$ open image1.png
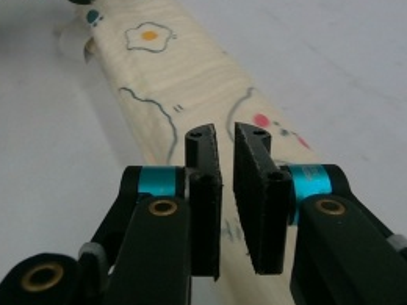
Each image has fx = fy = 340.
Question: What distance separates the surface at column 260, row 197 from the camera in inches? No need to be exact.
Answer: About 3 inches.

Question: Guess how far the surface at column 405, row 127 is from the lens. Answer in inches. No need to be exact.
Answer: About 7 inches.

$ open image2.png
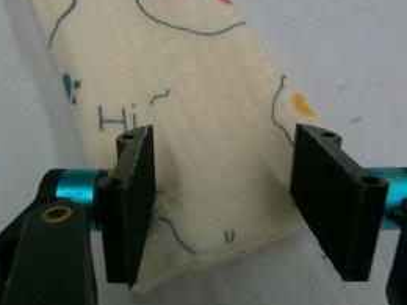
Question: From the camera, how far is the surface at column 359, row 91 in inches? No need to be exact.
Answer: About 5 inches.

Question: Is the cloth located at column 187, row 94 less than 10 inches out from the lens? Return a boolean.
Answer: True

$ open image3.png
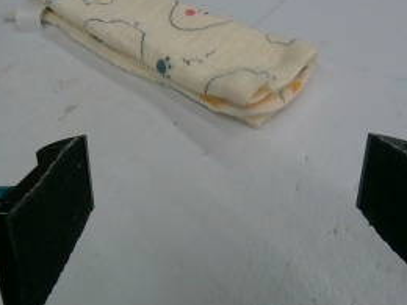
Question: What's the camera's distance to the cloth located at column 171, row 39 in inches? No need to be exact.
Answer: About 9 inches.

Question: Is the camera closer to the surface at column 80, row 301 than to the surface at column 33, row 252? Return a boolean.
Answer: False

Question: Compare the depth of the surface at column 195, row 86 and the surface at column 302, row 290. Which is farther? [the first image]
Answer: The surface at column 195, row 86.

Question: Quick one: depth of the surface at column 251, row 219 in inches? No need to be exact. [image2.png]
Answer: About 4 inches.

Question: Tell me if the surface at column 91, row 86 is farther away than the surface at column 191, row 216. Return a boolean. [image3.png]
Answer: True

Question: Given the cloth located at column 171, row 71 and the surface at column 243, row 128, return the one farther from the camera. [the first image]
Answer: The cloth located at column 171, row 71.

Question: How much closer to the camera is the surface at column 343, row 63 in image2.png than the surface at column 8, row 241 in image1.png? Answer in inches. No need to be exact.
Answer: 2 inches.

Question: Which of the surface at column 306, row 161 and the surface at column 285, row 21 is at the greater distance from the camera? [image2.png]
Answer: The surface at column 285, row 21.

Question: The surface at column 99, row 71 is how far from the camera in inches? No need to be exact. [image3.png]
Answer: About 10 inches.

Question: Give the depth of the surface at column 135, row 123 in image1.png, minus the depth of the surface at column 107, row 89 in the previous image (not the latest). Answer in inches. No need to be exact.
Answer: 3 inches.

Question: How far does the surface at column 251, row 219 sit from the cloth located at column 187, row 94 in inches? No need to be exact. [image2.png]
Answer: About 2 inches.

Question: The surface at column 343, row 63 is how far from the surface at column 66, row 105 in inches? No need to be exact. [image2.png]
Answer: About 4 inches.

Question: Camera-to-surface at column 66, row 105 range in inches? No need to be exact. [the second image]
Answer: About 5 inches.

